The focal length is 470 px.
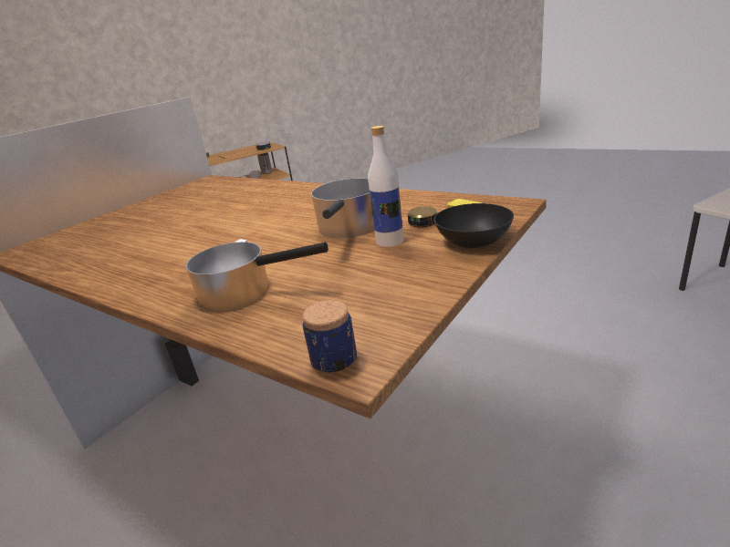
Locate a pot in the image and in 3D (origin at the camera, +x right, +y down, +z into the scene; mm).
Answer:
(349, 212), at (-41, -167, 1289)

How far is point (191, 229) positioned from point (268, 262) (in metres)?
0.66

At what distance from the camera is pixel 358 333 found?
35.24 inches

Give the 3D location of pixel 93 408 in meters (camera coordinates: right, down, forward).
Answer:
(-1.138, 0.568, 1.965)

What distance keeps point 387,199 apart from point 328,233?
0.24 meters

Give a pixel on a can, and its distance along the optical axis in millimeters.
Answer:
(422, 216), 1309 millimeters

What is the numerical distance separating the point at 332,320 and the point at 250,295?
0.35m

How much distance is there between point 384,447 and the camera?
1769 millimetres

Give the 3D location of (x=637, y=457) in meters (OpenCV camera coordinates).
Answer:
(0.925, 0.624, 1.592)

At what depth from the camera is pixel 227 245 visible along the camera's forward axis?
1.14 m

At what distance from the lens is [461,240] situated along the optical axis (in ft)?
3.67

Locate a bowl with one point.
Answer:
(474, 221)

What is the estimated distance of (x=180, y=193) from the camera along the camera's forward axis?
200.6 centimetres

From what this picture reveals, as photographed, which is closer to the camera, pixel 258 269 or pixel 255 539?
pixel 258 269

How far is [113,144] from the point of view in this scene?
185.9 centimetres

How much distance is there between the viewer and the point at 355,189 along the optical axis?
1455 mm

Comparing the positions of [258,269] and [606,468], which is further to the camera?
[606,468]

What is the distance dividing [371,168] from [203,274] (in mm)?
478

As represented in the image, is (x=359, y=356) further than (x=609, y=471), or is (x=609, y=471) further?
(x=609, y=471)

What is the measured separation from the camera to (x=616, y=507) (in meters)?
1.45
